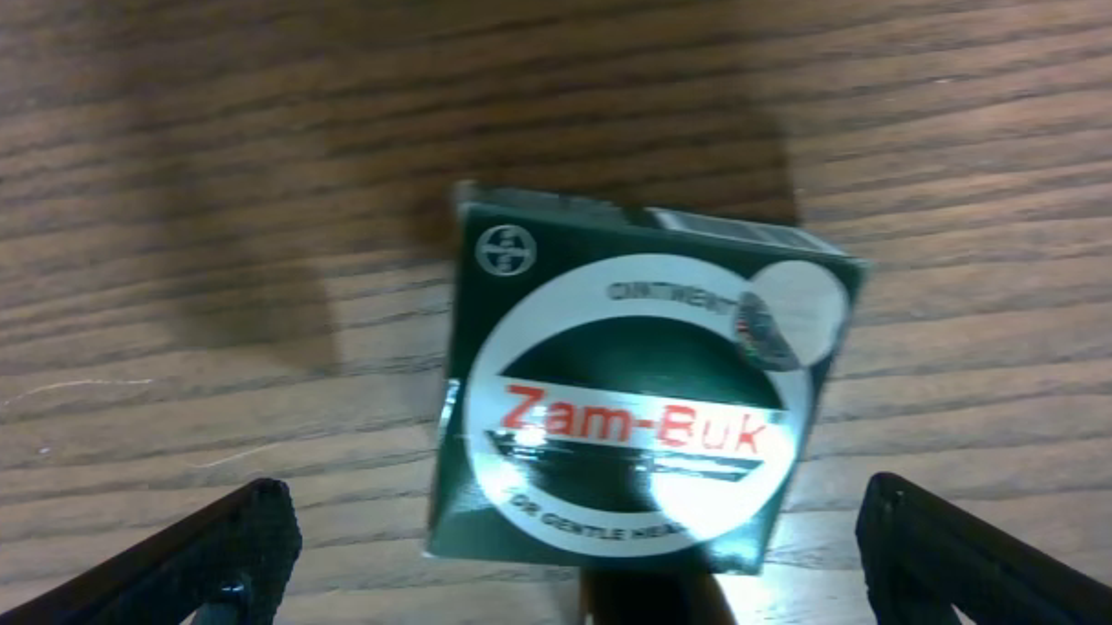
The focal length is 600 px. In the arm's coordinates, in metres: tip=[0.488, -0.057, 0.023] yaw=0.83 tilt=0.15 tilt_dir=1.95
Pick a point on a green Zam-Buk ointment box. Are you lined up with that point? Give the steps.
Green Zam-Buk ointment box: at (651, 321)
Spot straight below the gripper: (556, 498)
Gap right in the picture ~ 0.014 m
Gap up in the picture ~ 0.031 m
Picture right, in the arm's axes = (cos(yaw), sin(yaw)) = (cos(0.83), sin(0.83)) = (0.675, 0.738)
Picture up, in the arm's axes = (-sin(yaw), cos(yaw)) = (-0.738, 0.675)
Move = gap right * picture right + gap up * picture up = 0.014 * (0.675, 0.738) + 0.031 * (-0.738, 0.675) = (-0.013, 0.031) m
Goal = tip + move = (0.488, -0.057) + (-0.013, 0.031) = (0.475, -0.026) m
Length of the move = sqrt((-0.013)**2 + 0.031**2) = 0.034 m
Lined up (within 0.02 m)? 0.034 >= 0.02, so no
